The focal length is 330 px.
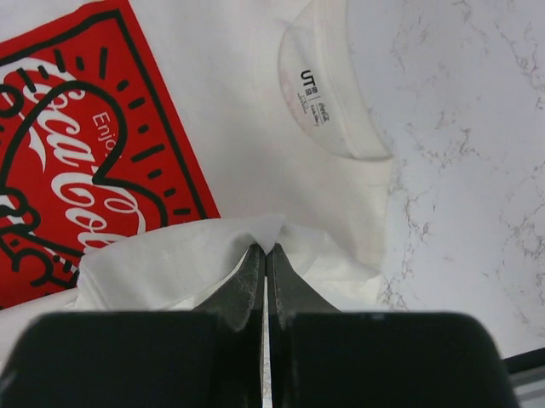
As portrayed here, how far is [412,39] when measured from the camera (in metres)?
0.290

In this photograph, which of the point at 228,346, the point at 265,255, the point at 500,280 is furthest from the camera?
the point at 500,280

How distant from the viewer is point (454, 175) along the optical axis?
1.035 feet

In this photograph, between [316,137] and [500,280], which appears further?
[500,280]

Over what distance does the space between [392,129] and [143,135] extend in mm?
227

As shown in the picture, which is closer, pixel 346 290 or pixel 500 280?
pixel 346 290

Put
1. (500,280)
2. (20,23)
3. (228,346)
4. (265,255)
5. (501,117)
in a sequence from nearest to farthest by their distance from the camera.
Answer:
(228,346) < (265,255) < (20,23) < (501,117) < (500,280)

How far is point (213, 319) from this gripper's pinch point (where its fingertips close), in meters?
0.114

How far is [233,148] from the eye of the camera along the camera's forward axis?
30.4 cm

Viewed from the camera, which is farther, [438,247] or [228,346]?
[438,247]

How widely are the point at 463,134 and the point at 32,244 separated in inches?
16.56

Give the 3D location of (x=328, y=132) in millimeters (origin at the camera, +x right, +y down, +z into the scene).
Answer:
(52, -66, 302)

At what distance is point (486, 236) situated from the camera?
329mm

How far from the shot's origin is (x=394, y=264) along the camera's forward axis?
1.087ft

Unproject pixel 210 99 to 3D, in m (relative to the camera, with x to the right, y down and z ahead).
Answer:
(-0.053, -0.093, 0.295)

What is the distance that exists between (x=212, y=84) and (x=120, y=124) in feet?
0.295

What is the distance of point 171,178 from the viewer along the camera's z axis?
30.7 cm

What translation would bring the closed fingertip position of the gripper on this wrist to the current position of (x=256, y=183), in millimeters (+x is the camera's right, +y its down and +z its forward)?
(-11, -41, 162)

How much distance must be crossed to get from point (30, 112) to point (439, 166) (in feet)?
1.236

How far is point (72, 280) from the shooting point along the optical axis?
1.060 feet

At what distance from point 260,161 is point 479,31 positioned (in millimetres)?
225

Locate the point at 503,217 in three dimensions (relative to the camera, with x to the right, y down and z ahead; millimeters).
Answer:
(230, 12, 325)

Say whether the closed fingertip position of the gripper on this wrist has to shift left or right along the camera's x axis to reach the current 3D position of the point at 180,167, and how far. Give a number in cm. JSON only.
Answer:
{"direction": "left", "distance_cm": 8.1}

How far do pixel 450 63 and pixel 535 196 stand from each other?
156 mm

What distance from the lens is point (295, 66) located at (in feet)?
0.956

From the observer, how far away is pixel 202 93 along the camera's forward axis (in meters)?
0.294

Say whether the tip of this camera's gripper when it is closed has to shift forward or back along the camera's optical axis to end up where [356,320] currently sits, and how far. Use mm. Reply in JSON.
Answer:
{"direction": "back", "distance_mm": 116}
